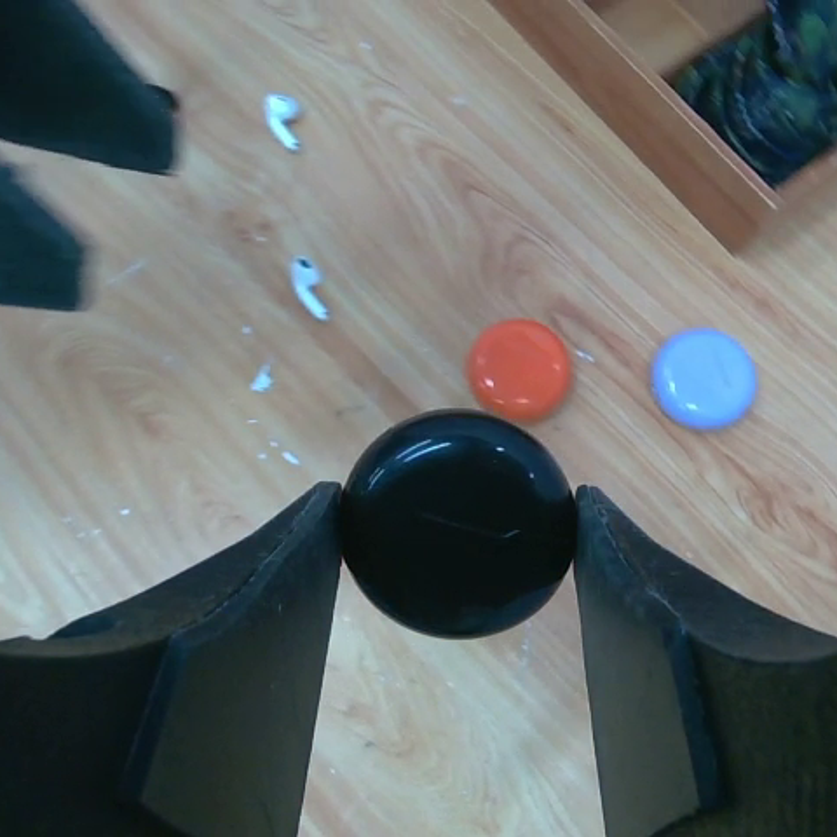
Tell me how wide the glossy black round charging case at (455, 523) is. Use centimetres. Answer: 4.7 cm
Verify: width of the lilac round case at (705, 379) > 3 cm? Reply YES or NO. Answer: YES
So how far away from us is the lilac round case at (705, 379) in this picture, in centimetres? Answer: 32.0 cm
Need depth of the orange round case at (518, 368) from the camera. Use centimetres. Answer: 31.8 cm
